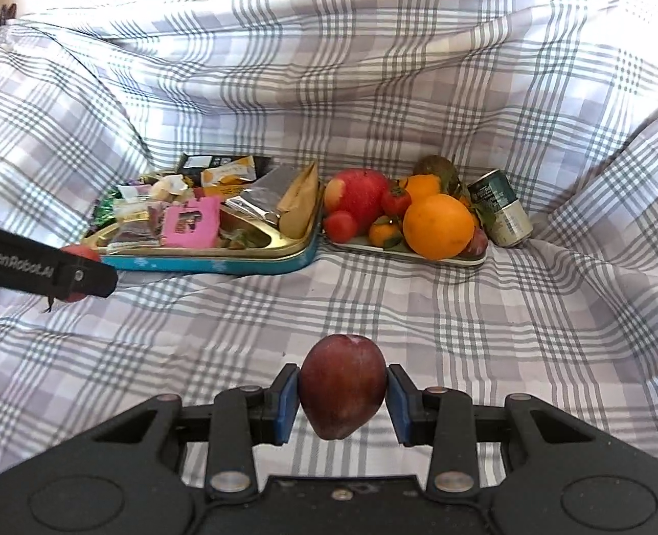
Question: Distance of the drink can at [501, 215] from the lens?
Answer: 44.7 centimetres

Question: How far back from the lens is point [464, 530]?
Answer: 4.3 centimetres

Question: Relative to the camera, is the dark red plum at [341, 384] farther off than point [45, 75]?
Answer: no

